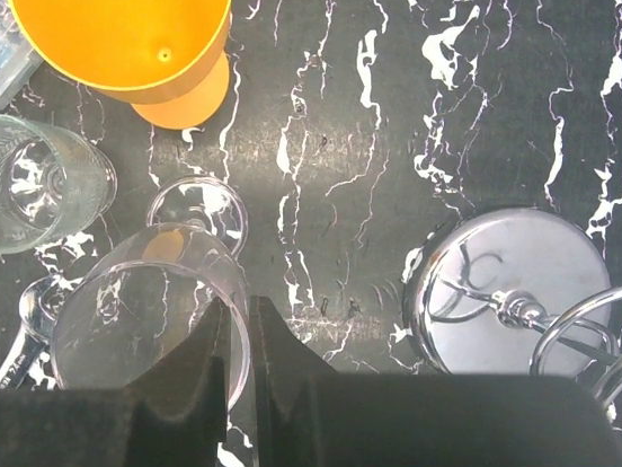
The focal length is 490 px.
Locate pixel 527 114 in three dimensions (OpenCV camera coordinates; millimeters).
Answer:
(153, -85, 373)

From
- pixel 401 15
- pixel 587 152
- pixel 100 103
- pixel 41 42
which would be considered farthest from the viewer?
pixel 587 152

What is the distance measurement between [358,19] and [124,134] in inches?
7.17

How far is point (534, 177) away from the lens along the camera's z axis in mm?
379

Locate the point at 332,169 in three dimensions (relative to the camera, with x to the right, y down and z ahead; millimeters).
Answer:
(14, -46, 356)

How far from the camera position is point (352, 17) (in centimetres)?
34.7

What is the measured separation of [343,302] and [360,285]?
18mm

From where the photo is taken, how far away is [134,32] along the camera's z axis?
25.4 centimetres

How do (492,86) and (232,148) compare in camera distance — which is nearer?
(232,148)

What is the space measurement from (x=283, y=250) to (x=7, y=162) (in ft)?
0.630

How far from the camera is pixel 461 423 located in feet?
0.109

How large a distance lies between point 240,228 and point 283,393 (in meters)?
0.283

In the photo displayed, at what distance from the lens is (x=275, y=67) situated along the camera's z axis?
0.343m

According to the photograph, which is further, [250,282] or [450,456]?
[250,282]

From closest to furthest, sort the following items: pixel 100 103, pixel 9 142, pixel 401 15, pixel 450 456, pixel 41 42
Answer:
pixel 450 456 → pixel 41 42 → pixel 9 142 → pixel 100 103 → pixel 401 15

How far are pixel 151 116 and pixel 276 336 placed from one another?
10.58 inches

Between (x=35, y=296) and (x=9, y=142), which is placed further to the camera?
(x=35, y=296)

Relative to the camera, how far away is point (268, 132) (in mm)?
347

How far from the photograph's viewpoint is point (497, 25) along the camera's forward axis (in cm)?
36.3

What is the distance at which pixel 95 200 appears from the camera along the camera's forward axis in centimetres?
26.9

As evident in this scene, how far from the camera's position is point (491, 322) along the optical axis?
36.7 cm

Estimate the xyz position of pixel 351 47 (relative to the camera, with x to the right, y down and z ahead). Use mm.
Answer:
(26, -129, 349)

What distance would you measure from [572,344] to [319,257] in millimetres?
186
